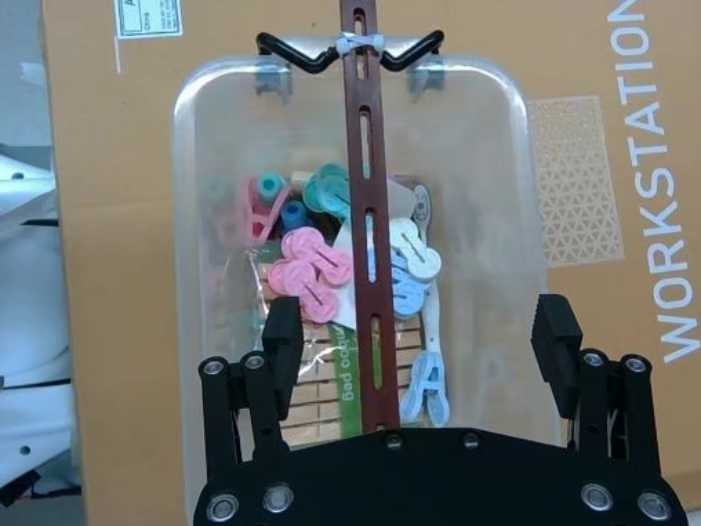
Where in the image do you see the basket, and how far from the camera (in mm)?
[185, 133], 273 mm

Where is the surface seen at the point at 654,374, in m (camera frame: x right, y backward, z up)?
(0.264, -0.454, -0.097)

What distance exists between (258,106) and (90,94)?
0.200 m

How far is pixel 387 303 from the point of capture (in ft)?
0.839

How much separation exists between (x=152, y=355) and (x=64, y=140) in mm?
182

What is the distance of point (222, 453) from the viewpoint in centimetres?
13.6

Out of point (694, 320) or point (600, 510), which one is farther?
point (694, 320)

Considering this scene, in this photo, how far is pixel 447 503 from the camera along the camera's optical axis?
0.108 m

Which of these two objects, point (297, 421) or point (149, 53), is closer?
point (297, 421)

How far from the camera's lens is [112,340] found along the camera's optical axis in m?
0.423

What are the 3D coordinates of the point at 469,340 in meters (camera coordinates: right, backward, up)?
(0.099, -0.445, -0.064)

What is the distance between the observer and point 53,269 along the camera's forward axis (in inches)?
22.05

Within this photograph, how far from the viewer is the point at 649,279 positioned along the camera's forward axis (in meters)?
0.460

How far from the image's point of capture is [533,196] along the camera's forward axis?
29.3 centimetres

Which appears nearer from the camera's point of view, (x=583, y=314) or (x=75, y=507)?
(x=583, y=314)

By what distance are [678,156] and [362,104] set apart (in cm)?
35.7

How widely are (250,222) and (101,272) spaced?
12.4cm

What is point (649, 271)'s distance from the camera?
18.15 inches
